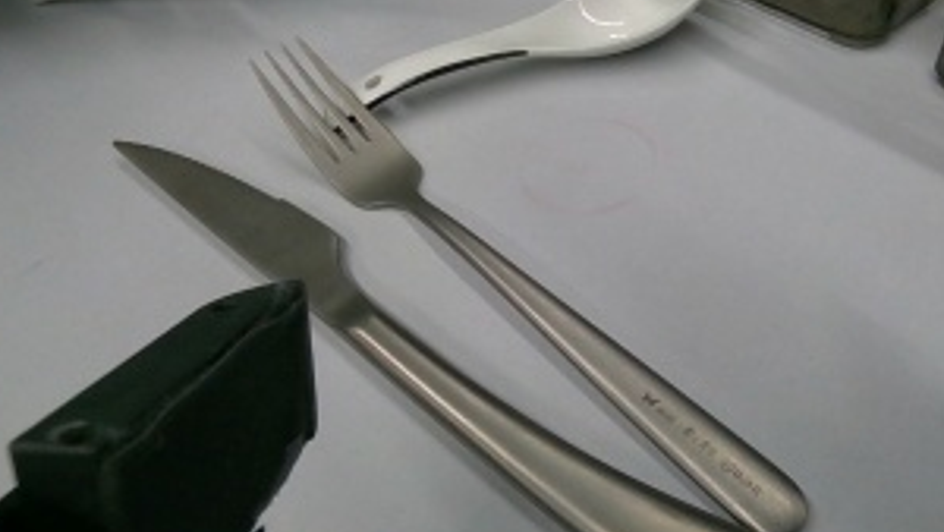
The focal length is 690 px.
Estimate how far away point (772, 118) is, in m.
0.194
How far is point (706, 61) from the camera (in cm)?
21.4
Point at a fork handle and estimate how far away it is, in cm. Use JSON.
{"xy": [725, 464], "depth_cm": 13.3}
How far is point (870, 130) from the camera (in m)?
0.185
